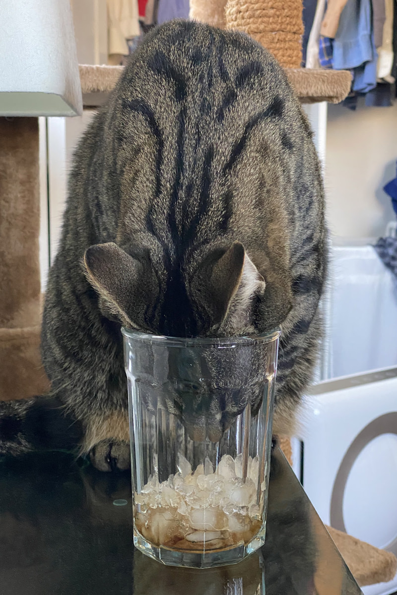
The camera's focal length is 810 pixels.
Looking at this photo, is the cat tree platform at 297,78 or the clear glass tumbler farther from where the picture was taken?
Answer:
The cat tree platform
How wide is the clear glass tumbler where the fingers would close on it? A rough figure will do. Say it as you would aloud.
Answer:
Eight centimetres
